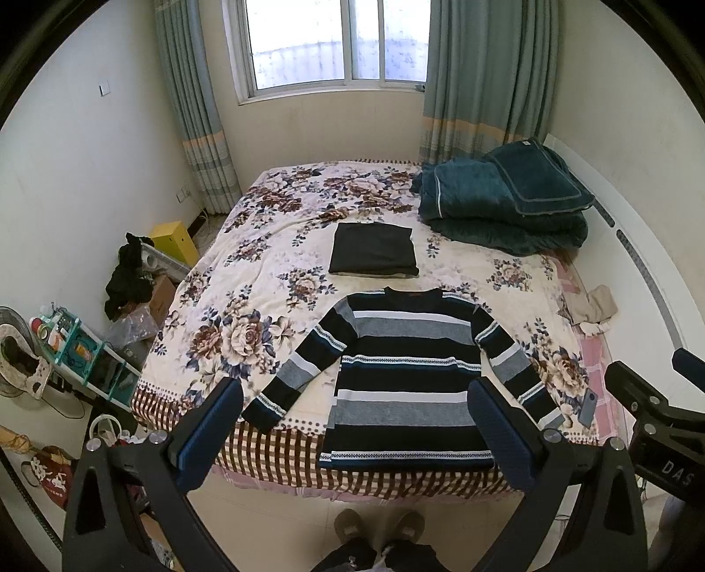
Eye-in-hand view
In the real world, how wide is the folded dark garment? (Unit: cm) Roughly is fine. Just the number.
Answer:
30
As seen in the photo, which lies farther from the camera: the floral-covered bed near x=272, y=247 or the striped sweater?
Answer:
floral-covered bed
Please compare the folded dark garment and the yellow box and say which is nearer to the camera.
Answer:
folded dark garment
